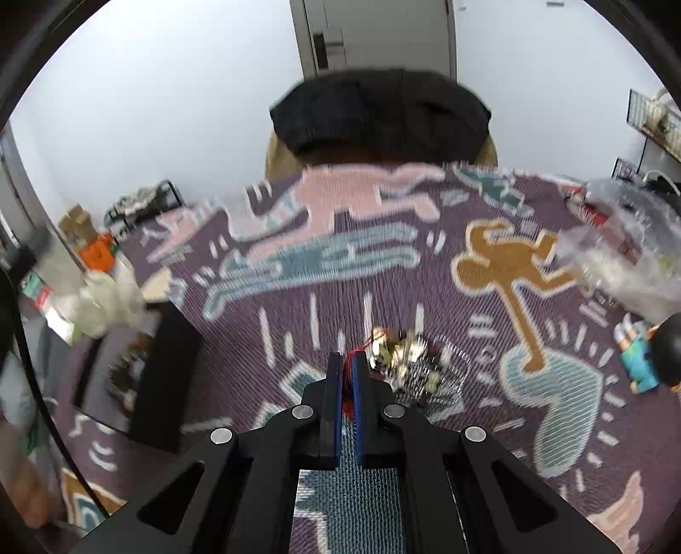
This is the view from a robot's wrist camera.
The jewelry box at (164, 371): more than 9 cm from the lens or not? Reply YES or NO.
YES

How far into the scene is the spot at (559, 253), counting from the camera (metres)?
I'd estimate 0.204 m.

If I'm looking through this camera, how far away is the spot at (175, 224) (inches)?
Its depth is about 13.8 in.

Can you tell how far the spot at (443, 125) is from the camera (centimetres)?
Close to 41.5 cm.

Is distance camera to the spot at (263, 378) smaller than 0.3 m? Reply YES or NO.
YES

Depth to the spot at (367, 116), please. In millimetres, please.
I'd estimate 443 mm.

